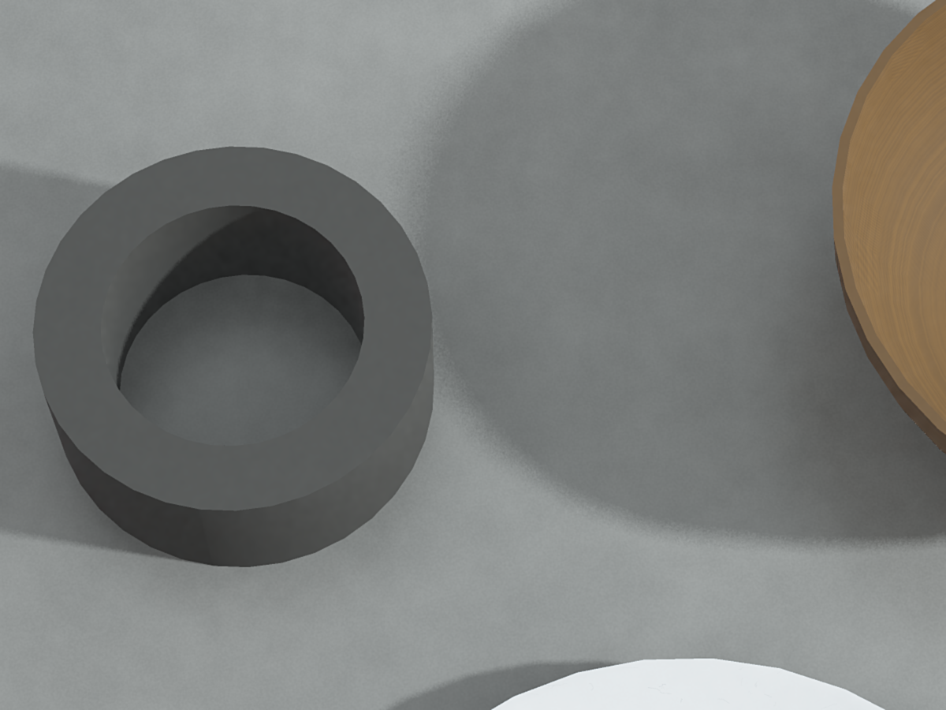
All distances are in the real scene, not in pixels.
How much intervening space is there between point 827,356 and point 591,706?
13.8 centimetres

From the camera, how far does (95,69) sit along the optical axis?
35.49 inches

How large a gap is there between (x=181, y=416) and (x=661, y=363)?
0.481 feet

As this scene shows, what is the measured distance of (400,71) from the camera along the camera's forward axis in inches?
35.49

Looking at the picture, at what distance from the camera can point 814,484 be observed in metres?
0.84

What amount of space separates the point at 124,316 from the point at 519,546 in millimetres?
137

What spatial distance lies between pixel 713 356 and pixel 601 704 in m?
0.12

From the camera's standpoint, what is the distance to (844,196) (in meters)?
0.82

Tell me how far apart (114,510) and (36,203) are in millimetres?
113

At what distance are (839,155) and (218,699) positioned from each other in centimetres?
23.8

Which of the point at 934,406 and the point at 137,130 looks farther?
the point at 137,130

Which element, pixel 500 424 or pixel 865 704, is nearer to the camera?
pixel 865 704

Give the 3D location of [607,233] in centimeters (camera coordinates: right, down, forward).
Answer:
(4.2, -3.8, 87.9)

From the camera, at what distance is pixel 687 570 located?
0.83m

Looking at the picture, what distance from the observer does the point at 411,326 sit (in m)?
0.81

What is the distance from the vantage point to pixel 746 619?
82.8 cm

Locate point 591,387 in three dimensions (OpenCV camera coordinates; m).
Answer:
(0.036, 0.010, 0.858)

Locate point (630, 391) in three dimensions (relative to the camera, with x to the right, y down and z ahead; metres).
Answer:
(0.048, 0.011, 0.857)

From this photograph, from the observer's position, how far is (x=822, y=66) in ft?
2.96

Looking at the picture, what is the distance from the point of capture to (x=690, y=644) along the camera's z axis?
0.82 meters
